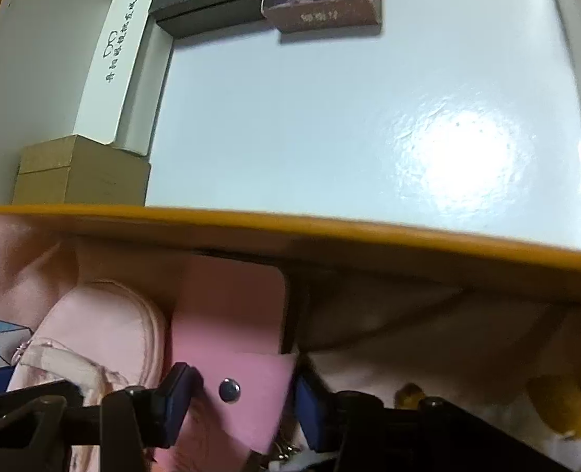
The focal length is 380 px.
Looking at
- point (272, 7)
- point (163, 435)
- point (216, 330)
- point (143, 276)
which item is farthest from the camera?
point (143, 276)

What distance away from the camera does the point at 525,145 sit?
137 mm

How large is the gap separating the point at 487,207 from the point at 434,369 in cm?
6.6

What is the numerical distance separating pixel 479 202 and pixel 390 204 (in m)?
0.038

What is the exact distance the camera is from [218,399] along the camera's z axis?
129mm

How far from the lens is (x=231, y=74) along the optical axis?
20.0 cm

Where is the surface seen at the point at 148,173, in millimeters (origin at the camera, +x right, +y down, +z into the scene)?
(-80, -37, 211)

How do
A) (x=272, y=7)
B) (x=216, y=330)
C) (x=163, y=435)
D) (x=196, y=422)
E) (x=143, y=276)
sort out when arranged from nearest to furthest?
(x=163, y=435) < (x=196, y=422) < (x=216, y=330) < (x=272, y=7) < (x=143, y=276)

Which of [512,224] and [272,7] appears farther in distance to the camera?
[272,7]

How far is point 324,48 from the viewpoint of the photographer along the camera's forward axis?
18.1 centimetres

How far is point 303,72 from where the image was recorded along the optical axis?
0.183 metres

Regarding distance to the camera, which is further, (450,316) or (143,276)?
(143,276)

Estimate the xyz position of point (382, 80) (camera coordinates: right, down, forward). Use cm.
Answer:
(4.3, -7.2, 16.7)

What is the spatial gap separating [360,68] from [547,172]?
9.5 centimetres

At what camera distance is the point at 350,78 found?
17.3 cm

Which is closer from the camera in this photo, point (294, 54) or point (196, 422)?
point (196, 422)

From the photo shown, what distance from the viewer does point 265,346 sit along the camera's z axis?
135 mm

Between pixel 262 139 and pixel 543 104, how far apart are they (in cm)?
13.3

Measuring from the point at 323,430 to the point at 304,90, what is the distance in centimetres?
15.1

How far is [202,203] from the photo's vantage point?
0.194m

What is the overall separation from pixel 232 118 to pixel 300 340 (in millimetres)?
116

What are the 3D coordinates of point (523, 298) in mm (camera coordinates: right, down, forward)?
(89, 20, 128)

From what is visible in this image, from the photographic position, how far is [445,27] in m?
0.157
